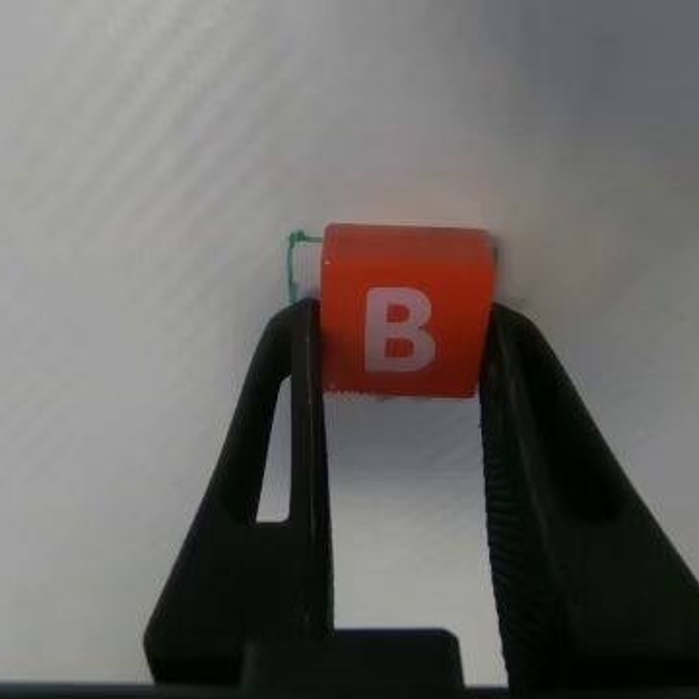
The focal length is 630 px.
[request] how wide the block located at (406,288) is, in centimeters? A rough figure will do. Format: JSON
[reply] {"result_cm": 3}
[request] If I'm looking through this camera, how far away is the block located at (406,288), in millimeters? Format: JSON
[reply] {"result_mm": 109}
